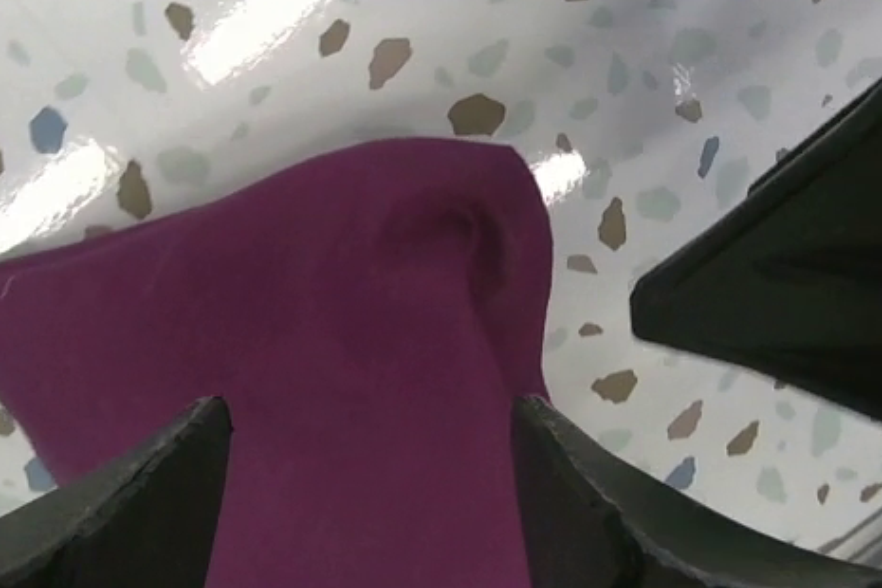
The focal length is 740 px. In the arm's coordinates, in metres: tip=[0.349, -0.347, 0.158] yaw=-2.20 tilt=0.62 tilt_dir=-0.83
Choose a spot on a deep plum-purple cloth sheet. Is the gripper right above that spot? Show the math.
Deep plum-purple cloth sheet: pixel (355, 298)
Going straight down, the gripper lands at: (346, 305)
Error right in the image: about 0.003 m
Error up in the image: about 0.003 m
Image right, in the arm's axes = (cos(yaw), sin(yaw)) = (cos(-2.20), sin(-2.20)) = (-0.589, -0.808)
Image up, in the arm's axes = (-sin(yaw), cos(yaw)) = (0.808, -0.589)
Move = error right * image right + error up * image up = 0.003 * (-0.589, -0.808) + 0.003 * (0.808, -0.589) = (0.001, -0.004) m
Goal = tip + move = (0.349, -0.347) + (0.001, -0.004) = (0.350, -0.351) m
Distance to move = sqrt(0.001^2 + (-0.004)^2) = 0.004 m
Lined up (within 0.02 m)? 0.004 < 0.02, so yes
